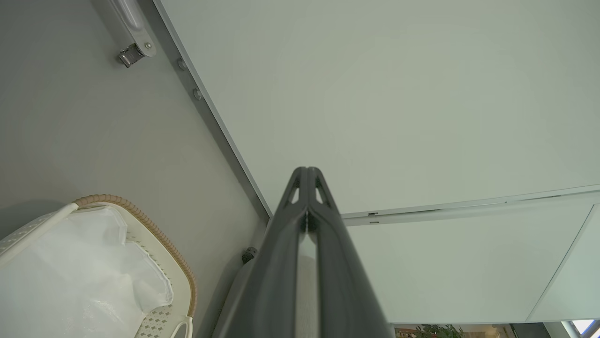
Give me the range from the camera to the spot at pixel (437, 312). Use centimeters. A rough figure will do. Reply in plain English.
Looking through the camera, the spot at pixel (437, 312) is about 127 centimeters away.
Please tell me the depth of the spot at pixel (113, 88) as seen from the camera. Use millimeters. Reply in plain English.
From the viewpoint of this photo, the spot at pixel (113, 88) is 491 millimeters away.
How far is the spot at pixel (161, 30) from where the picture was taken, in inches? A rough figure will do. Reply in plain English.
The spot at pixel (161, 30) sits 25 inches from the camera.
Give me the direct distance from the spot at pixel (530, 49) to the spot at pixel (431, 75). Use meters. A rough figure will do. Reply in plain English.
Measured in 3D, the distance from the spot at pixel (530, 49) to the spot at pixel (431, 75) is 0.20 meters.
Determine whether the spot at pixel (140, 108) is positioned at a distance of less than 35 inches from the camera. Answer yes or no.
yes
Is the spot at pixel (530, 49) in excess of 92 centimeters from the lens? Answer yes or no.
no
